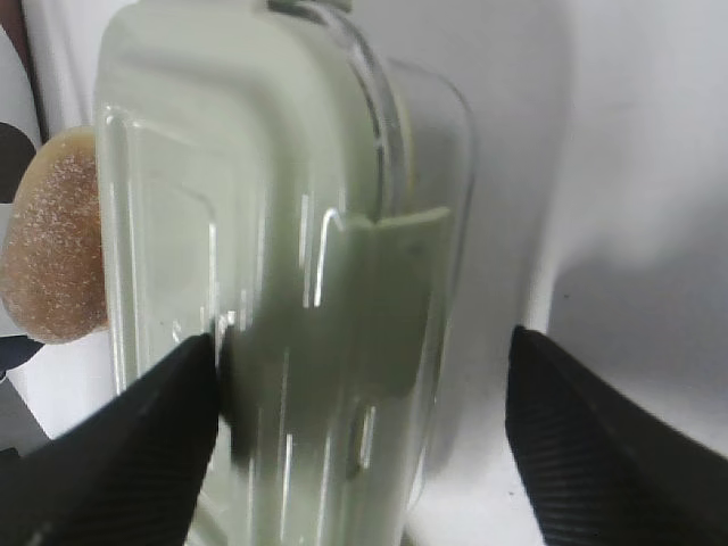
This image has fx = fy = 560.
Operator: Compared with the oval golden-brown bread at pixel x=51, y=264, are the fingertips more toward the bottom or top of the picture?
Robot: Bottom.
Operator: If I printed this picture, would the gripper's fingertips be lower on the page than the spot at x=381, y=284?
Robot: Yes.
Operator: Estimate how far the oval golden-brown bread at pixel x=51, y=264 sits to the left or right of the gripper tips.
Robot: 5.1 in left.
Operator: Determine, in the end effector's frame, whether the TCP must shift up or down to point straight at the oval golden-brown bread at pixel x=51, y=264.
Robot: Down.
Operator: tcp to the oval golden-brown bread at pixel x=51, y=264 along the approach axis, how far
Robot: 4.6 in.
